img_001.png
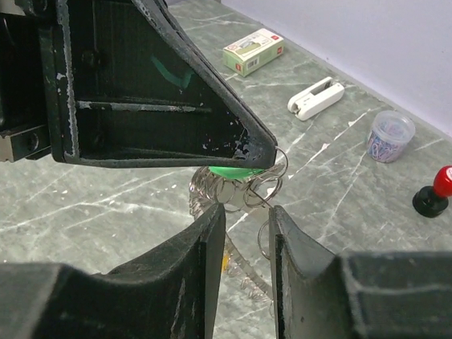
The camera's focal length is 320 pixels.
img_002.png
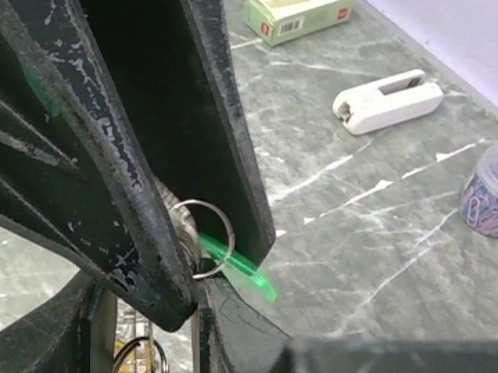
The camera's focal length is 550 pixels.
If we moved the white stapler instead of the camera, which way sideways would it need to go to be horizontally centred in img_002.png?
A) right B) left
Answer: B)
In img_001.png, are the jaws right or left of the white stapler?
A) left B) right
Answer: A)
